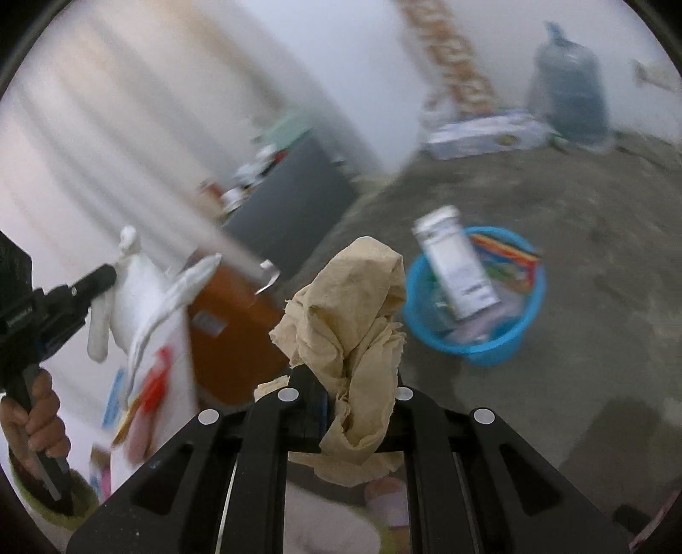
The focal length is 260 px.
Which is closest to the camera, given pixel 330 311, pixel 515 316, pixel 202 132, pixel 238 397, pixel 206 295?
pixel 330 311

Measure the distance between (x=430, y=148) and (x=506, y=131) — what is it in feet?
1.151

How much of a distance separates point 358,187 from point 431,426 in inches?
52.86

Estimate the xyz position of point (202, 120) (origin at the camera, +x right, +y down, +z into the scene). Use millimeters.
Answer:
(-699, -770, 960)

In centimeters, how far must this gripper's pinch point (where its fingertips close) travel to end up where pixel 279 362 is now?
81.4

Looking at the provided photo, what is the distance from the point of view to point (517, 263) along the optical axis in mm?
348

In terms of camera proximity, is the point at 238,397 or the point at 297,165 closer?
the point at 238,397

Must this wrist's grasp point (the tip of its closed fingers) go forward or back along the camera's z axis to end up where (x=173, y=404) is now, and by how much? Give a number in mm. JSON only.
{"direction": "forward", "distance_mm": 124}

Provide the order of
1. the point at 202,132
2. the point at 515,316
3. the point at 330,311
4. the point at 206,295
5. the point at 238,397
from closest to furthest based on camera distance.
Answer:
the point at 330,311
the point at 515,316
the point at 206,295
the point at 238,397
the point at 202,132

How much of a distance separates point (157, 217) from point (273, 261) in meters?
0.588

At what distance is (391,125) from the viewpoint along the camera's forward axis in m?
1.078

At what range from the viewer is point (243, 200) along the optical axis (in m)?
0.989

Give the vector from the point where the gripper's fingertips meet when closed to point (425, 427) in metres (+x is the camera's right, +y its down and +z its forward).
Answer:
(0.021, 0.005, -0.065)

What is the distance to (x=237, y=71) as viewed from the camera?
93.2 cm

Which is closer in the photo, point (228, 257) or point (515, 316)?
point (515, 316)

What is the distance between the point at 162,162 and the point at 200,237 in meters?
0.450

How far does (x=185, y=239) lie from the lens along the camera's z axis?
103.2cm

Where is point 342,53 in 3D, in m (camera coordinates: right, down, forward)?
(-0.020, -0.977, 0.827)

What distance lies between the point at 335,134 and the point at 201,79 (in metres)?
0.759

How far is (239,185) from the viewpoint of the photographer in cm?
103.5

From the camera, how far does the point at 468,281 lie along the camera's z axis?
0.415m

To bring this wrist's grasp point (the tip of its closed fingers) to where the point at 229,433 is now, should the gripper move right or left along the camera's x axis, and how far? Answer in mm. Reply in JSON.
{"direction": "left", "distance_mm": 36}

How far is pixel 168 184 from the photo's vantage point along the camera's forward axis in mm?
925

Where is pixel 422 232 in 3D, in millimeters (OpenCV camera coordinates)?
(136, -87, 462)

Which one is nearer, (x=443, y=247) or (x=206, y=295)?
(x=443, y=247)

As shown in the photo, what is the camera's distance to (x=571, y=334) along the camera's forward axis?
40.5cm

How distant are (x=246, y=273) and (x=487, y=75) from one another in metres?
1.481
